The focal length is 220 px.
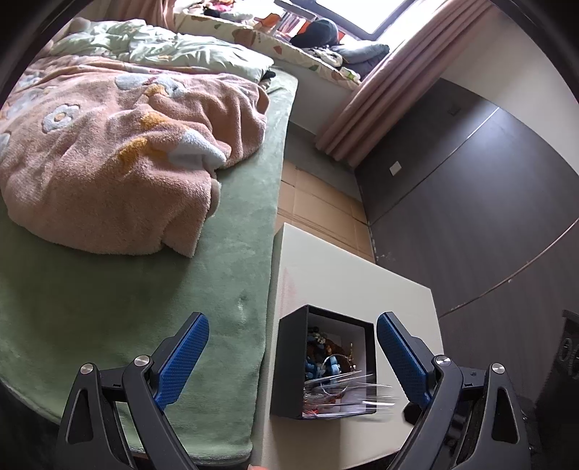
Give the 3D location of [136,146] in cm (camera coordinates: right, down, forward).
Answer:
(-14.8, -10.0, 15.7)

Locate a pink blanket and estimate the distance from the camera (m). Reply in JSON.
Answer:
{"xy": [109, 163], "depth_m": 0.142}

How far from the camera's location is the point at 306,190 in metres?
1.29

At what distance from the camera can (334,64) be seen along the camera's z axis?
121.0cm

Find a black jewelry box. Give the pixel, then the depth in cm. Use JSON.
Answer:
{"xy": [290, 362], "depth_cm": 20.1}

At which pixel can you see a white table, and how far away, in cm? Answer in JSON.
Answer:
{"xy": [344, 282], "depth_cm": 35.8}

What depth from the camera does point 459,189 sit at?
2.712ft

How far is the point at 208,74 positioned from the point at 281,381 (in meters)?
0.74

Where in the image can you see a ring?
[324,362]

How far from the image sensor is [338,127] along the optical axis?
1.40m

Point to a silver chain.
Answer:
[347, 387]

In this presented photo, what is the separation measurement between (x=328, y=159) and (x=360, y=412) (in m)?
1.78

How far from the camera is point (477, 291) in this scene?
2.063 ft

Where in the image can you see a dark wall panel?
(489, 217)

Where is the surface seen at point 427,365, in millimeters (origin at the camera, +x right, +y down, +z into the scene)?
(52, 44, 66)

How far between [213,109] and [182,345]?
1.237 ft

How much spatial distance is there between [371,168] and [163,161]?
1689 mm

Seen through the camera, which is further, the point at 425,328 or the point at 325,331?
the point at 425,328

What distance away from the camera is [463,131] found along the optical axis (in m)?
0.83

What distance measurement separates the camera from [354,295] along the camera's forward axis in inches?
13.92

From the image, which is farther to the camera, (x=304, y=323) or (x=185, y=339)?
(x=304, y=323)

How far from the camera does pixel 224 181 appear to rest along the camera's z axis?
0.34 m

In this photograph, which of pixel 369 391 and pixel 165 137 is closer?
pixel 165 137
